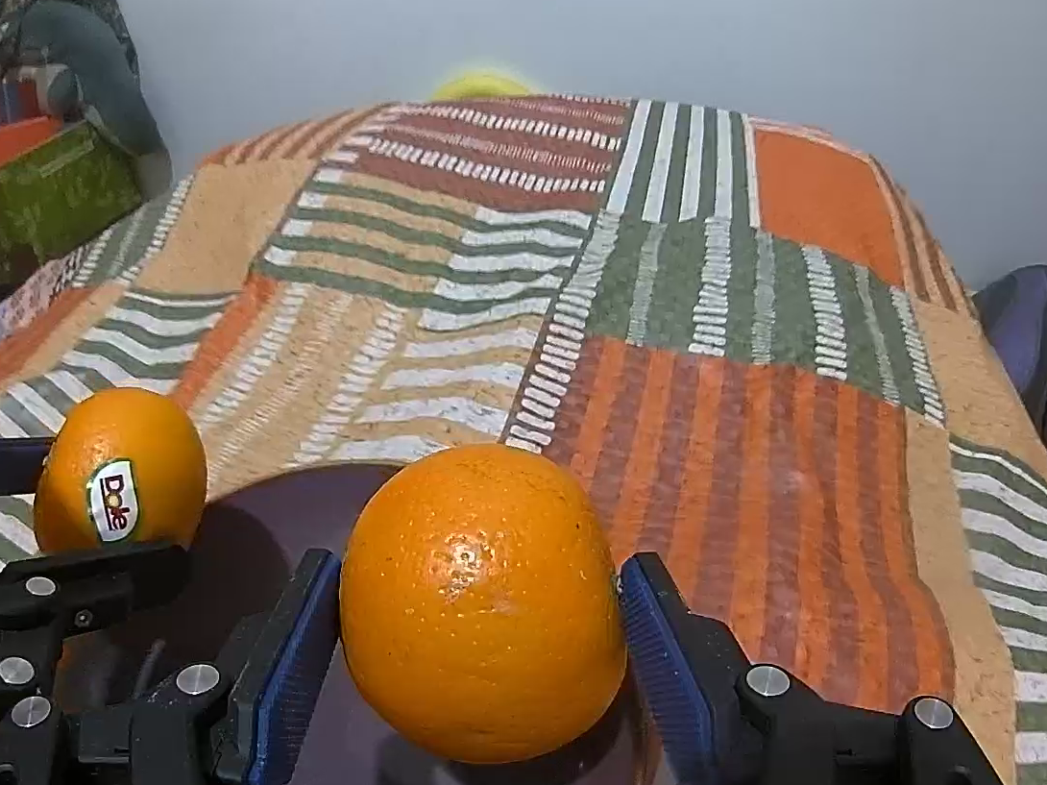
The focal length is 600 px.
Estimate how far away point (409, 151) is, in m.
0.404
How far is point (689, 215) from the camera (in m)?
0.347
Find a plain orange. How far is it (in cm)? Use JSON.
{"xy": [480, 601], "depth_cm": 9.6}
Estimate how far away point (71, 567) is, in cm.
10.8
